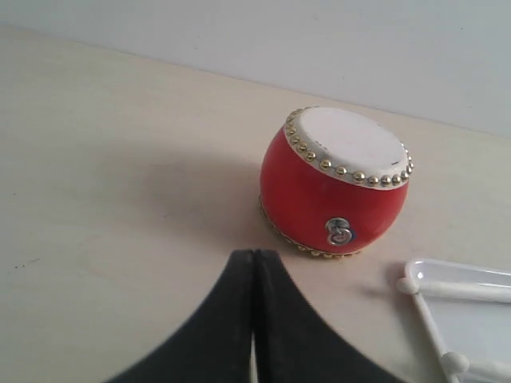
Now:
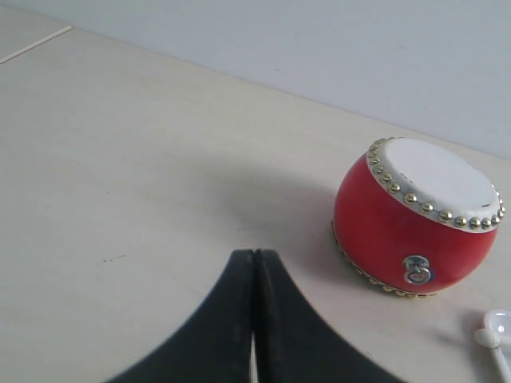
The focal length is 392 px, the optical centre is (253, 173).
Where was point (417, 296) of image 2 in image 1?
[343, 256]
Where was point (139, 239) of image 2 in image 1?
[54, 240]
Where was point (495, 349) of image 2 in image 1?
[416, 294]
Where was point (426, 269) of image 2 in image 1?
[347, 229]
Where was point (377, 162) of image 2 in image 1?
[293, 132]
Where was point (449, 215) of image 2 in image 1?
[362, 176]
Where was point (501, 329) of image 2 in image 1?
[420, 275]
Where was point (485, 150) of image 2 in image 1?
[400, 112]
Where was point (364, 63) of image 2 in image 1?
[280, 36]
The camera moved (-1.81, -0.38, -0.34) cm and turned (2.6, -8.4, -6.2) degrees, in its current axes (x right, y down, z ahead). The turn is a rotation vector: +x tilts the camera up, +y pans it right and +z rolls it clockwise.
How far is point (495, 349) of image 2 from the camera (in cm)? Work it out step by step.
In image 1: (416, 294)
Lens distortion: small
With the camera's turn undone = (416, 294) rotated by (-2.6, 8.4, 6.2) degrees = (475, 346)
Shift in x = 475 - 495 = -20 px
Pixels from centre = 475 - 253 = 222 px
Depth = (focal length * move right - pixels from centre * move ahead) / shift = (392 * (-1.81) - 222 * (-0.34)) / (-20) = (-709.52 - (-75.48)) / (-20) = -634.04 / (-20) = 31.7 cm
